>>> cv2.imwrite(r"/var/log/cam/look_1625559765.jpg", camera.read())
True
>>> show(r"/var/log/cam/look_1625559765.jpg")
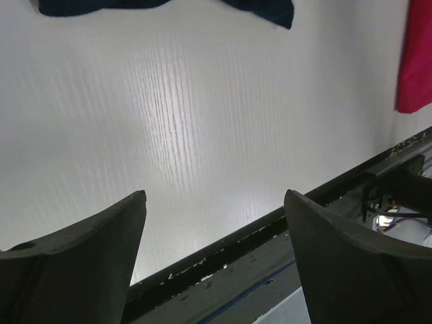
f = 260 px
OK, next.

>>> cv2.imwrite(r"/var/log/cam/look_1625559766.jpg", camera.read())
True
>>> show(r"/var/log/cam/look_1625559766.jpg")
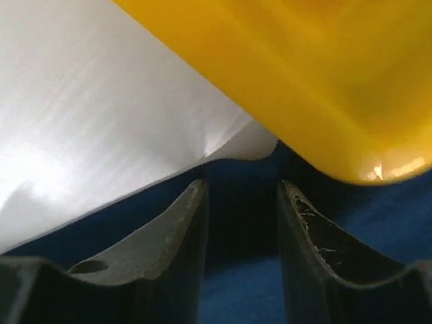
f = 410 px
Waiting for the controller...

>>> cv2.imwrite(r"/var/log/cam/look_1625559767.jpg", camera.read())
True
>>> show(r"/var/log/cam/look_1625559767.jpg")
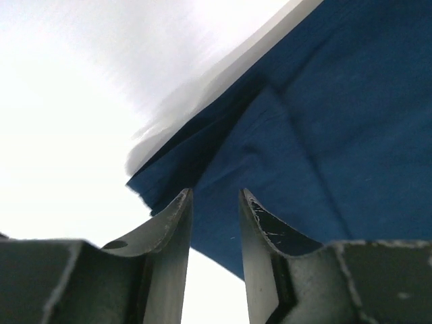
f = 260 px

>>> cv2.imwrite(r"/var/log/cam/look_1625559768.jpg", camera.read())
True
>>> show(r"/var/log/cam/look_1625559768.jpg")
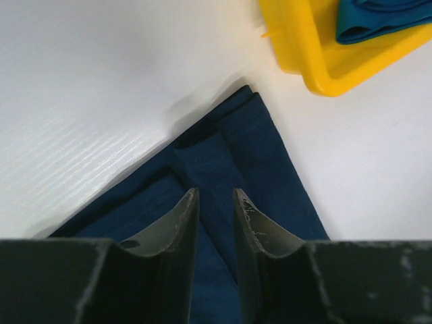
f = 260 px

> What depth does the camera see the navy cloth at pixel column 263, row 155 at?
Estimated at 23.1 centimetres.
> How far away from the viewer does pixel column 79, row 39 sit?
That's 16.8 centimetres.
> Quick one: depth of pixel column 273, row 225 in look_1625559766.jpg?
The camera is 16.5 centimetres from pixel column 273, row 225 in look_1625559766.jpg.
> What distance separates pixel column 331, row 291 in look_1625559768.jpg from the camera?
Depth: 3.1 centimetres.
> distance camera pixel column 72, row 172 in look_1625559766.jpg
Roughly 14.9 centimetres from the viewpoint.
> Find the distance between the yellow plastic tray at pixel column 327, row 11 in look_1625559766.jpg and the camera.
Maybe 11.6 centimetres.
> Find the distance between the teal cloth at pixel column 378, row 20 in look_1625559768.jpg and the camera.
Roughly 20.0 centimetres.
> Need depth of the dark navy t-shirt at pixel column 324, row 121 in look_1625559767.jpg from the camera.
That's 19.0 centimetres.
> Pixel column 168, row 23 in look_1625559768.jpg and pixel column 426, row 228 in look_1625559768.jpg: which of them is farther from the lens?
Pixel column 426, row 228 in look_1625559768.jpg, I'd say.
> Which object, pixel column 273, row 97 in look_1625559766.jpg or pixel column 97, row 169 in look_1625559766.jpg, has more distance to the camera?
It's pixel column 97, row 169 in look_1625559766.jpg.
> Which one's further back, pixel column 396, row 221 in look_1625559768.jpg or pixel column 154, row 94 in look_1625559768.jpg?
Farther: pixel column 396, row 221 in look_1625559768.jpg
